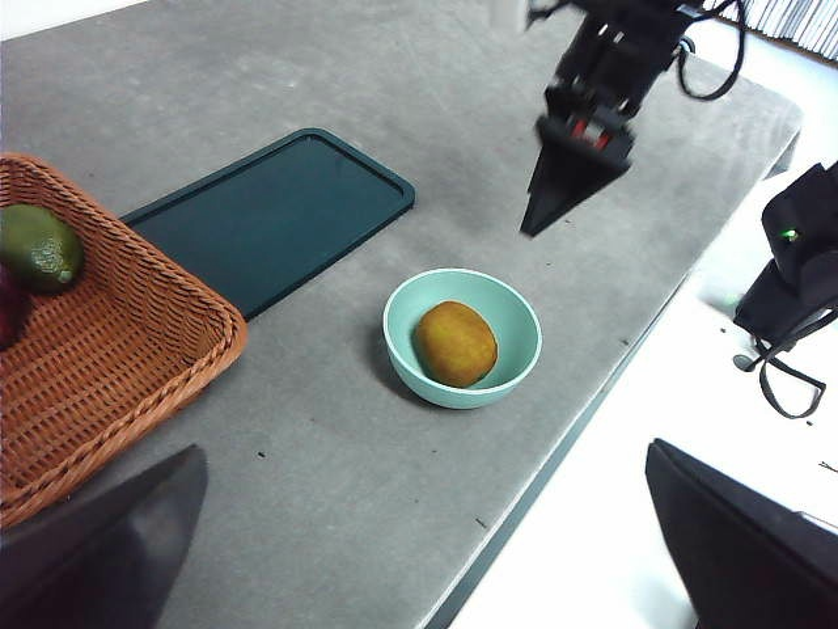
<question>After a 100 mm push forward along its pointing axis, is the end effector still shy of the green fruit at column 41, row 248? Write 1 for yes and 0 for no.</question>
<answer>1</answer>
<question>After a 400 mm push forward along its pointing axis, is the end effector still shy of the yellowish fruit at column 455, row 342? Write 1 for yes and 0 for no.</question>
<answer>0</answer>
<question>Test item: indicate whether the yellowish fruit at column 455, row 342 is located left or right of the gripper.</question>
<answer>The answer is right.</answer>
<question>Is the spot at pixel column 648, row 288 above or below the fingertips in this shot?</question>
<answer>In the shot, the spot at pixel column 648, row 288 is above the fingertips.</answer>
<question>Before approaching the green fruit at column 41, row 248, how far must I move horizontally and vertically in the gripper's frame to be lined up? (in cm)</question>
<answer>Shift 28.1 cm left and 3.5 cm down.</answer>
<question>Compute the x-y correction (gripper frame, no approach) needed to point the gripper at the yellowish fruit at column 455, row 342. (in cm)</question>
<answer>You'd move 1.9 cm right and 10.5 cm down.</answer>
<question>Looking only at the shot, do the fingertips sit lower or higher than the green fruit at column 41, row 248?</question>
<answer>In the shot, the fingertips appear lower than the green fruit at column 41, row 248.</answer>
